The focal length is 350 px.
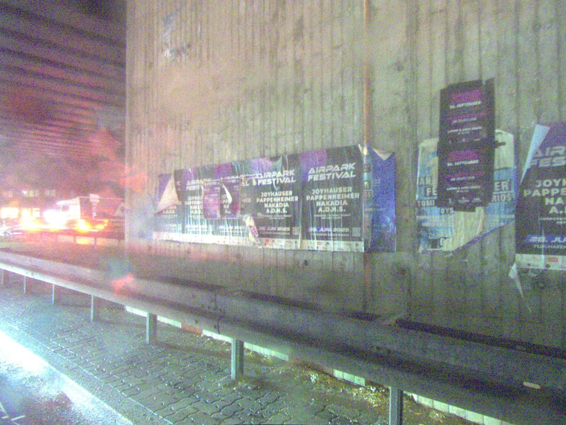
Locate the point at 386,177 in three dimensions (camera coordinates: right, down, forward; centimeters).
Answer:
(79, -26, 275)

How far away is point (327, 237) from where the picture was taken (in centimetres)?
296

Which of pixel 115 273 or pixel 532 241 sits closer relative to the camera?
pixel 532 241

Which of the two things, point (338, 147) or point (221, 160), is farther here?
point (221, 160)

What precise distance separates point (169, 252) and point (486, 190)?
11.2 ft

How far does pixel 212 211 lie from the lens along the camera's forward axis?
3830mm

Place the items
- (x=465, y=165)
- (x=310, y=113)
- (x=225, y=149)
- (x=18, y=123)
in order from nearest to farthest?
(x=465, y=165) < (x=310, y=113) < (x=225, y=149) < (x=18, y=123)

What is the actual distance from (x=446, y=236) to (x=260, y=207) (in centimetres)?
165

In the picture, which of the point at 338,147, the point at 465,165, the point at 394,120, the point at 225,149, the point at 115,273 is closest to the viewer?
the point at 465,165

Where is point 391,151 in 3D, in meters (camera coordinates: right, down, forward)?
(0.81, -0.44, 2.69)

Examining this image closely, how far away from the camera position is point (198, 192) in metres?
3.95

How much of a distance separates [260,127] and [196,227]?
1.36m

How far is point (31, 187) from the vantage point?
56.1 metres

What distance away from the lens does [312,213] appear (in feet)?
9.90

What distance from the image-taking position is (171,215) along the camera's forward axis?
4292 millimetres

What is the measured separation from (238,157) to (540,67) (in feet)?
8.17

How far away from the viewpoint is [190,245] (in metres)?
4.05

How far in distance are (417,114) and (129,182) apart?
3.88m

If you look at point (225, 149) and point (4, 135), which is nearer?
point (225, 149)

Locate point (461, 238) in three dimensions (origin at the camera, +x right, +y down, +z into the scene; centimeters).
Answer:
(116, 16, 235)

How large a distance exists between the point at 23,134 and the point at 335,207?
17092 millimetres

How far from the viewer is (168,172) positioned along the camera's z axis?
4337 mm

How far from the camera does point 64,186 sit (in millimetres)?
54838
